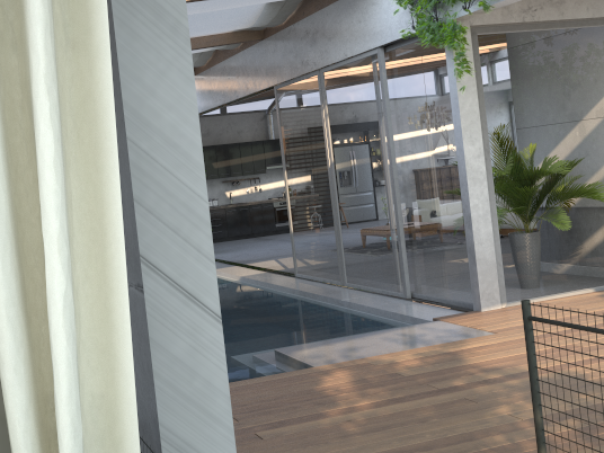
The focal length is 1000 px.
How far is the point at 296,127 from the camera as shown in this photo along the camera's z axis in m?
13.4

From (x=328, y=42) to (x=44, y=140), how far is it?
10609 millimetres

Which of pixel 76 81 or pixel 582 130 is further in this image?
pixel 582 130

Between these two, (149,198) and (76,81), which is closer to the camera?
(76,81)

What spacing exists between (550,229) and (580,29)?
1981 millimetres

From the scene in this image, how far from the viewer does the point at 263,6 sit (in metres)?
12.5

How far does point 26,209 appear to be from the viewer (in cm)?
168

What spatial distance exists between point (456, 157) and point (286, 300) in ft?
12.3

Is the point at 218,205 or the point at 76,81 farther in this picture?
the point at 218,205

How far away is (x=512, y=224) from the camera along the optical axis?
9.47 meters

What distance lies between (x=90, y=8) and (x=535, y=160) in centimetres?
831

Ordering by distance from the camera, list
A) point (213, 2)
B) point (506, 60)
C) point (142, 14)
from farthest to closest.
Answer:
1. point (213, 2)
2. point (506, 60)
3. point (142, 14)

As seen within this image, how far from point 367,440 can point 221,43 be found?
949cm

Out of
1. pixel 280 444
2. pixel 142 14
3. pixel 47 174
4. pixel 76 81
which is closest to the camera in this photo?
pixel 47 174

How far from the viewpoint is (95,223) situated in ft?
5.57

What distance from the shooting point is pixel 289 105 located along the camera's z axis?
13625 mm

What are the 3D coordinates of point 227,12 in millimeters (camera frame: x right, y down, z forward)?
(-942, -2684, 12437)

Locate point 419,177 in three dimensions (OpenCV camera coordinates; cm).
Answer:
(122, -51, 1035)

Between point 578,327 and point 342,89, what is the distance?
8.51 m

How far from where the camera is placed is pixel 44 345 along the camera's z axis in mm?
1708

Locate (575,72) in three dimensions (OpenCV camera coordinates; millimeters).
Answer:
(2665, -1500, 9676)

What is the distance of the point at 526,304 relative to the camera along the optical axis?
383 centimetres

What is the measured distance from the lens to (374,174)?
11213mm
